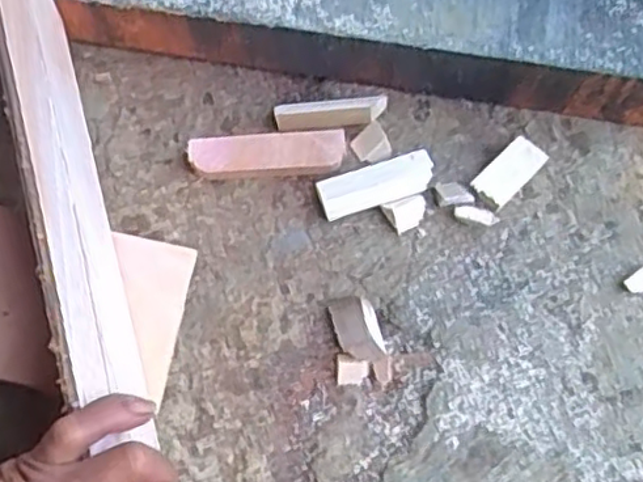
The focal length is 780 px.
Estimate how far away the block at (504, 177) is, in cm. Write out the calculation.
Endpoints: (482, 199), (536, 145)
Physical span ~ 5.3 cm
Span in the image = sqrt((536 - 482)**2 + (199 - 145)**2) = 76 px
Distance = focal length * physical span / span in the image = 780 * 5.3 / 76 = 54.4 cm
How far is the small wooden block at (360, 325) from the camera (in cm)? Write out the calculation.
Endpoints: (348, 296), (367, 361)
Physical span ~ 4.5 cm
Span in the image = sqrt((367 - 348)**2 + (361 - 296)**2) = 68 px
Distance = focal length * physical span / span in the image = 780 * 4.5 / 68 = 51.6 cm
